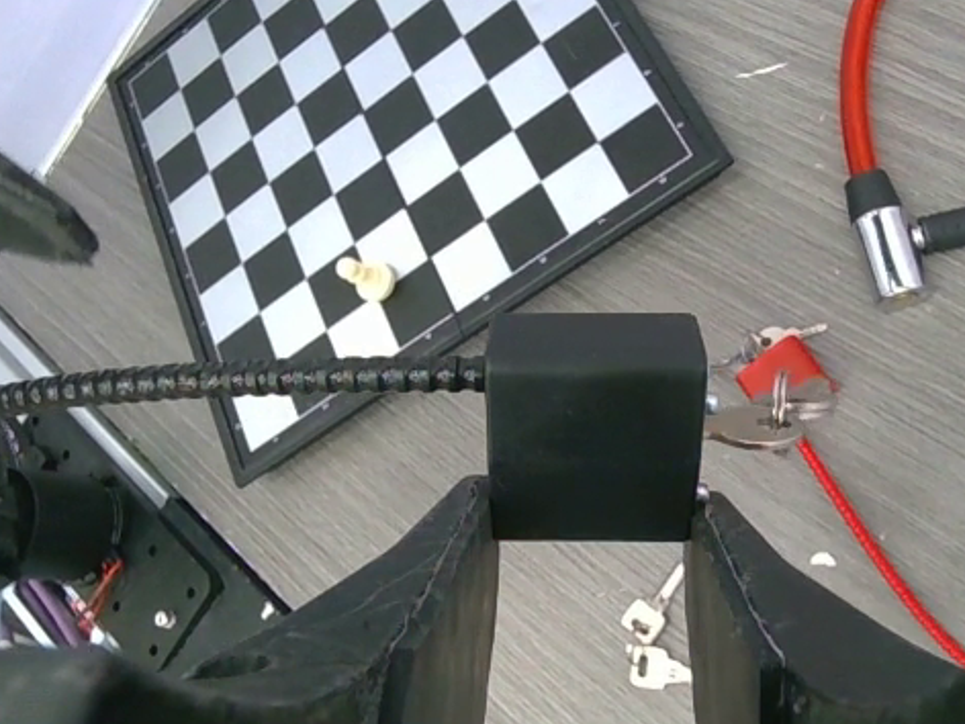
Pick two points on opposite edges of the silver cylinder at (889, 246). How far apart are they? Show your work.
Real span ≈ 4.3 cm
Opposite edges: (878, 209), (908, 302)
Span in pixels = √((908 − 878)² + (302 − 209)²) = 98 px
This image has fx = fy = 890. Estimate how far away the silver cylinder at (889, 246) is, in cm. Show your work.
Depth = focal length × real span / span in pixels = 890 × 4.3 / 98 = 39.1 cm
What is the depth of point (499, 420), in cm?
12.4
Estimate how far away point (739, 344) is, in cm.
41.9
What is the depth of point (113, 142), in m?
0.603
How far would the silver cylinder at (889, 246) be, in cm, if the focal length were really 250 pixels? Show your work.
Depth = focal length × real span / span in pixels = 250 × 4.3 / 98 = 11.0 cm
